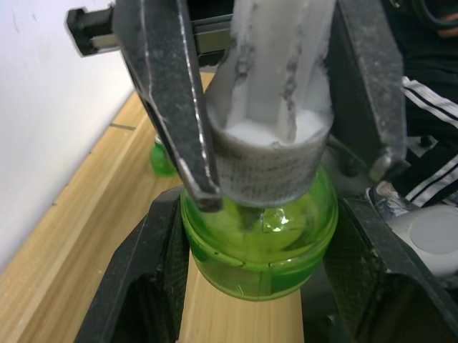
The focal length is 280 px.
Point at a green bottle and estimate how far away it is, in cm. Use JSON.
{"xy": [259, 246], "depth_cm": 6.2}
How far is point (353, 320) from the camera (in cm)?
6.6
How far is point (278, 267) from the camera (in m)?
0.06
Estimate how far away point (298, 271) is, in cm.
6.7
